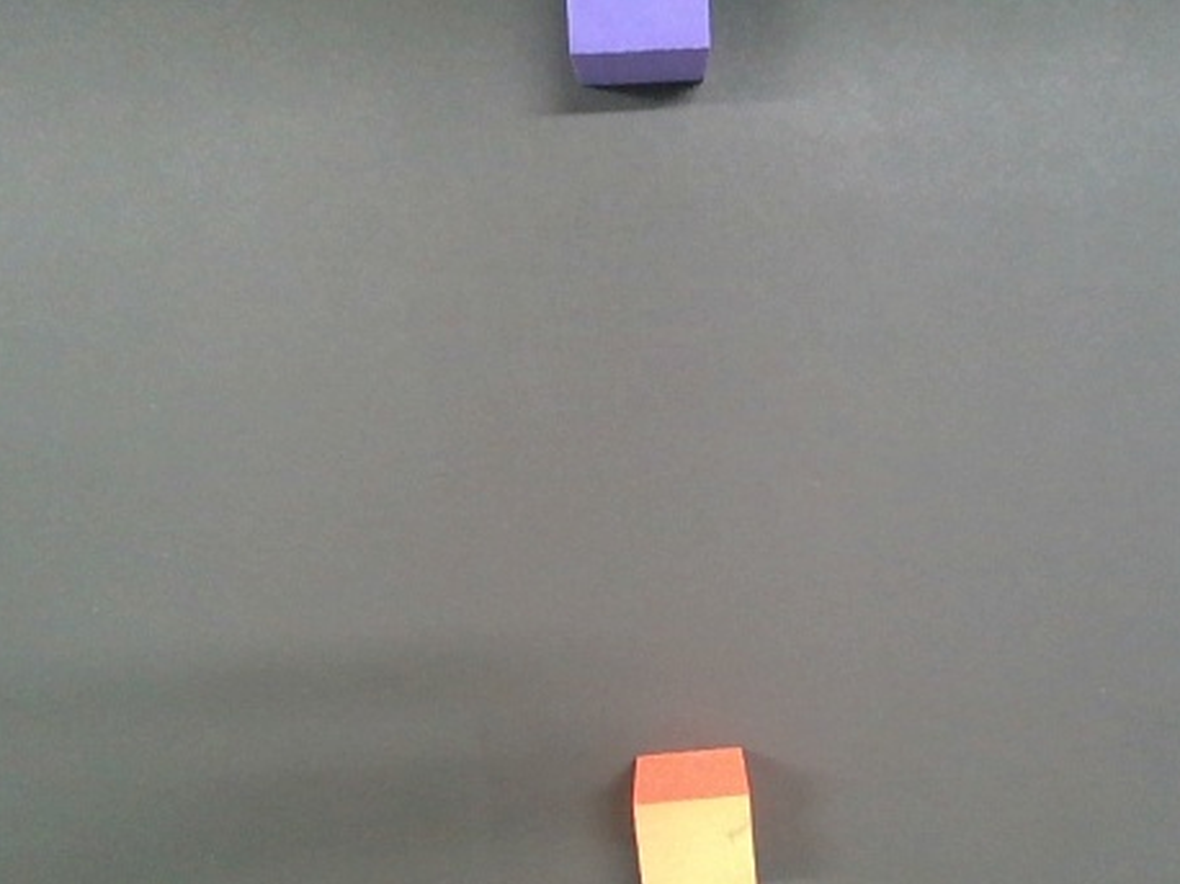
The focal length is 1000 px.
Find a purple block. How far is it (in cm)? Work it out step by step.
Location: (637, 9)
Edges: (568, 20), (707, 20)
Span in the image = 707 - 568 = 139 px
Actual span ≈ 6.1 cm
Depth = focal length · actual span / span in the image = 1000 · 6.1 / 139 = 43.9 cm
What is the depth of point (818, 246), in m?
0.507
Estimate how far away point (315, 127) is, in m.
0.495
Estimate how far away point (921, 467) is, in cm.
53.4
